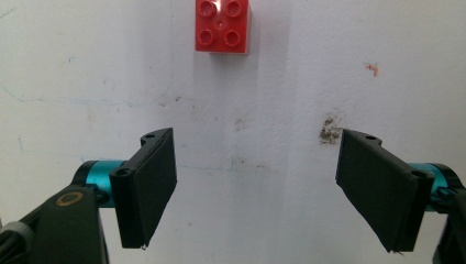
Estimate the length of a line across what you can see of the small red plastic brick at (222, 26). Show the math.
Real span: about 3.1 cm
Edges: (196, 25), (247, 27)
Span in the image = sqrt((247 - 196)^2 + (27 - 25)^2) = 51 px
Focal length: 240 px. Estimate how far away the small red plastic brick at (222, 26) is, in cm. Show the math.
Depth = focal length * real span / span in the image = 240 * 3.1 / 51 = 14.6 cm
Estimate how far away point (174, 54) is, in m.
0.19
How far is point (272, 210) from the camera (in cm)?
21.4
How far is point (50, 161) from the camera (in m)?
0.23
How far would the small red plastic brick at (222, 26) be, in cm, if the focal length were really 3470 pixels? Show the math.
Depth = focal length * real span / span in the image = 3470 * 3.1 / 51 = 210.9 cm
